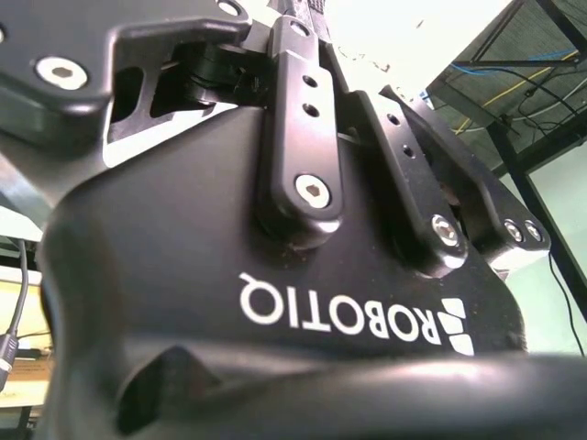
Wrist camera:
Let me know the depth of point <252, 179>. About 8 centimetres from the camera.
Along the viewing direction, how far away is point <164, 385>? About 5 centimetres.
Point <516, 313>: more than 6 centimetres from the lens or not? yep
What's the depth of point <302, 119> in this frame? Depth: 9 centimetres.
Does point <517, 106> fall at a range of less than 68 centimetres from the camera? nope
